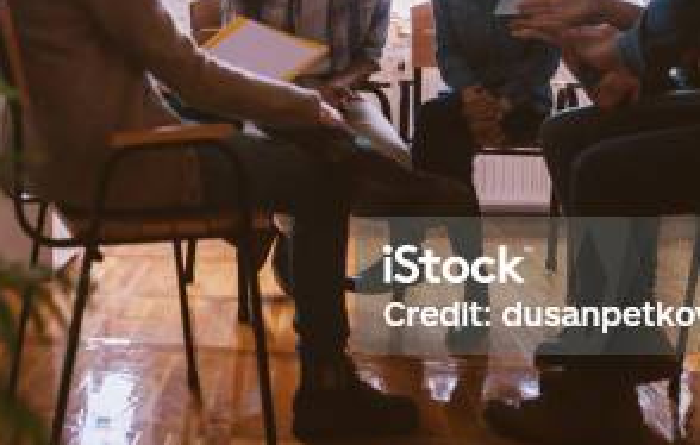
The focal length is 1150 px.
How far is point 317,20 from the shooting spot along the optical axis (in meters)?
3.19

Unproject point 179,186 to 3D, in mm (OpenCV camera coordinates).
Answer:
(-287, -60, 1916)

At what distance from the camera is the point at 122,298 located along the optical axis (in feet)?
10.9

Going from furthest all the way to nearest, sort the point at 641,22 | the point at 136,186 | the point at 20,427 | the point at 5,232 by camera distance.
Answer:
the point at 5,232, the point at 641,22, the point at 136,186, the point at 20,427

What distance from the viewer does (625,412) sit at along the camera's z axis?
228 centimetres

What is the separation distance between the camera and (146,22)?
182 cm

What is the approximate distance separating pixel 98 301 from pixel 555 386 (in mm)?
1520

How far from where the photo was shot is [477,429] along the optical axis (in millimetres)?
2343

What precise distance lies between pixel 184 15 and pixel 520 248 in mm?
1738

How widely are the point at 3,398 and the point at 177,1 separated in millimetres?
4129

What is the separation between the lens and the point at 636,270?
2.29m

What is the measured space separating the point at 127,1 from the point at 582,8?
1.18 metres

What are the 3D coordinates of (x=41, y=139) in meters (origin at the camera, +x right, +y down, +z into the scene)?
(-0.51, -0.14, 1.87)

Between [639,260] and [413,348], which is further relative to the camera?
[413,348]

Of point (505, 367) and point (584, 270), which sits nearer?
point (584, 270)

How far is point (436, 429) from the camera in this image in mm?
2332

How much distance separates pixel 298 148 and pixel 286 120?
0.11 meters

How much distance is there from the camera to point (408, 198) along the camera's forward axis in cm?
270

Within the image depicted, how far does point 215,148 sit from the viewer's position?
6.61 feet

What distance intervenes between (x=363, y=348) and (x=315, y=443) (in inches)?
28.1

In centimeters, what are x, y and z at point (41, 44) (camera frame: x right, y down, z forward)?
(-51, -29, 183)

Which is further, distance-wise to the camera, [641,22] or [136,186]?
[641,22]

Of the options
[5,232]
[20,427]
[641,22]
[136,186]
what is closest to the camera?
[20,427]
